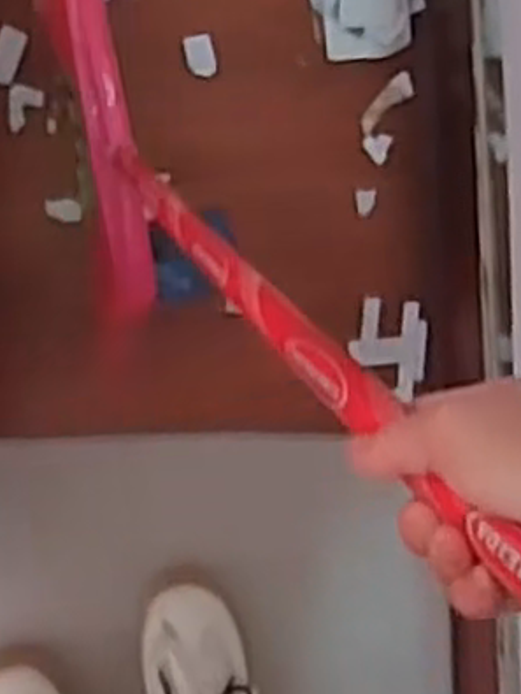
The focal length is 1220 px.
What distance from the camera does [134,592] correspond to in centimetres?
121.1

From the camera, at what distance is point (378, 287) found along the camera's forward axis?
117.7cm

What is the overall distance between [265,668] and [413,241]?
43.5 centimetres

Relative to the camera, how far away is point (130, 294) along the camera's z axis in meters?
1.047

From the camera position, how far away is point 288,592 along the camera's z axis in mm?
1230

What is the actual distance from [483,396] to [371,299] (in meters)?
0.776

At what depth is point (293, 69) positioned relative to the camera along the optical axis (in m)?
1.176

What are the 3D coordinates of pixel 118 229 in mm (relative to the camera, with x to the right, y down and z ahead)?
(-118, -98, 1007)

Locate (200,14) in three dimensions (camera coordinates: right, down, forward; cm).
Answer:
(-5.8, -32.4, 116.4)

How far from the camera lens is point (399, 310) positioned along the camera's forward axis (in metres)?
1.176

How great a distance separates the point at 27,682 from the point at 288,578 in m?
0.282

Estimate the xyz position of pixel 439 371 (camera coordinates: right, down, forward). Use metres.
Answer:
(0.168, 0.022, 1.175)

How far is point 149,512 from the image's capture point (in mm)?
1218

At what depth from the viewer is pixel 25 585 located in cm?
117.2

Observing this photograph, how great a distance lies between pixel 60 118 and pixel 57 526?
1.278 feet

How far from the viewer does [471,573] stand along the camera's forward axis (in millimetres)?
395

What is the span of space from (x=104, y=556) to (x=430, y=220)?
45.2 cm

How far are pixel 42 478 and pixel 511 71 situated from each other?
591 mm
